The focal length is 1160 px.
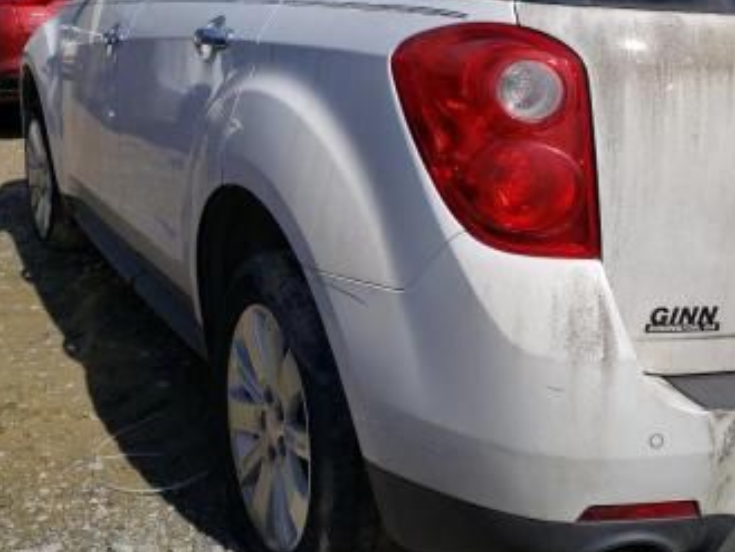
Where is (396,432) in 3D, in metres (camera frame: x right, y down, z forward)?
(0.05, 0.28, 2.08)

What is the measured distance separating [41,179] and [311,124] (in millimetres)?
3620

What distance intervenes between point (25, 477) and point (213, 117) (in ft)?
4.14

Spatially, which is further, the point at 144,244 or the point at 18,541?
the point at 144,244

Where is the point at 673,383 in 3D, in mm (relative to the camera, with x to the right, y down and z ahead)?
(506, 178, 1895)

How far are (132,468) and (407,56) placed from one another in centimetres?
188

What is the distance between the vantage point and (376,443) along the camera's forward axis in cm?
215

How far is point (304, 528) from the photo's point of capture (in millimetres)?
2549

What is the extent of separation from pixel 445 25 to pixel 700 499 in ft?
2.98

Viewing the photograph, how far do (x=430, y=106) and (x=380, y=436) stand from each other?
1.99ft

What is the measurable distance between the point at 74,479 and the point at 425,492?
5.39 feet

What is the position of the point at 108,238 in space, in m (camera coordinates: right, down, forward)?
(-0.94, -0.14, 4.37)

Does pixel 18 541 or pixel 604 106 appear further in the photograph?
pixel 18 541

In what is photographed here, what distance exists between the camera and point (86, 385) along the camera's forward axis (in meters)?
4.14

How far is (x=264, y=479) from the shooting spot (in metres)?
2.76

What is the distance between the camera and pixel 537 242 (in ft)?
6.14

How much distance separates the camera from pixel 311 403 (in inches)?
93.2

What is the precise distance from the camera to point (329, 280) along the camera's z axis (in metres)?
2.20

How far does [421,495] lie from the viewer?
2.09m

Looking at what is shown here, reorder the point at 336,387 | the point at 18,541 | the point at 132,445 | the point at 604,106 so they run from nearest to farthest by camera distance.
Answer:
the point at 604,106
the point at 336,387
the point at 18,541
the point at 132,445

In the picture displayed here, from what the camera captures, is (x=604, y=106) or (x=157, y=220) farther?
(x=157, y=220)

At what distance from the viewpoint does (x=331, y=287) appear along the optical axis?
2195 mm

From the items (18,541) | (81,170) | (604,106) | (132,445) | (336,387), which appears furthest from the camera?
(81,170)
